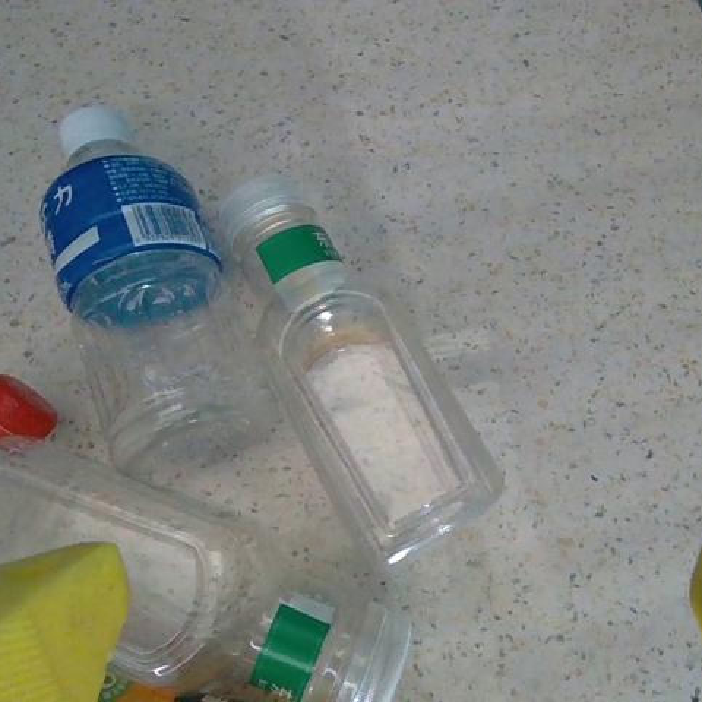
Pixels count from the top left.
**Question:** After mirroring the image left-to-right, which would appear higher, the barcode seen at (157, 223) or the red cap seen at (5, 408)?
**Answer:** The barcode.

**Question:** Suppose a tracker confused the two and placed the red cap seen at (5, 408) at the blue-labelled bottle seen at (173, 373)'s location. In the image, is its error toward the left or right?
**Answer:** Right.

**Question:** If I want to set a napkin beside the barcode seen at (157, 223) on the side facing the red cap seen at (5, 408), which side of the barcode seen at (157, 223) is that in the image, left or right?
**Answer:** Left.

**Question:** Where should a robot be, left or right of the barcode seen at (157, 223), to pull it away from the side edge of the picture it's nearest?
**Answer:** Right.

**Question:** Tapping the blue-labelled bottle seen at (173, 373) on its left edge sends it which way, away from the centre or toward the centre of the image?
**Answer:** Toward the centre.

